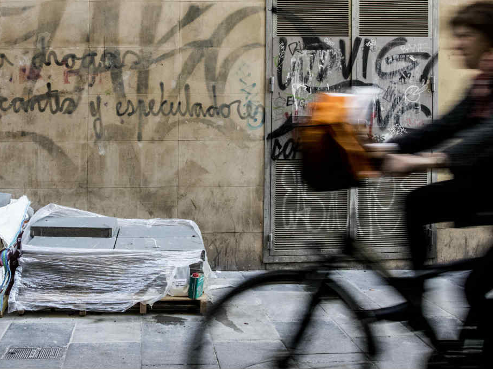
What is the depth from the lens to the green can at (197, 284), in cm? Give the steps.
Opposite edges: (197, 272), (195, 299)
True span across the view ≈ 25.0 cm
Span in pixels = √((197 - 195)² + (299 - 272)²) = 27 px
Focal length ≈ 530 px
Depth = focal length · true span / span in pixels = 530 · 25.0 / 27 = 490.7 cm
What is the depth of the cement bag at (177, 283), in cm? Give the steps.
Opposite edges: (181, 267), (177, 297)
True span across the view ≈ 27.8 cm
Span in pixels = √((181 - 177)² + (297 - 267)²) = 30 px
Depth = focal length · true span / span in pixels = 530 · 27.8 / 30 = 491.1 cm
